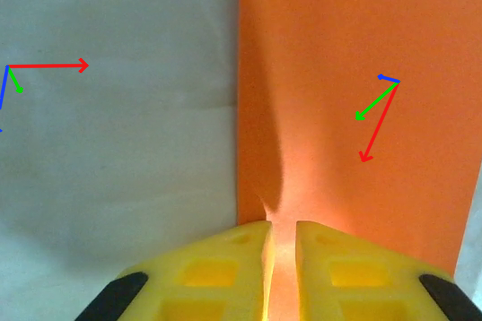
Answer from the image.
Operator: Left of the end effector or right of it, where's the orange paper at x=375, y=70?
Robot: right
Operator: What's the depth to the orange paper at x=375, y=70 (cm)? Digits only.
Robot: 9.2
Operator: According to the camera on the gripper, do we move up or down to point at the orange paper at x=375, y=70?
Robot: up
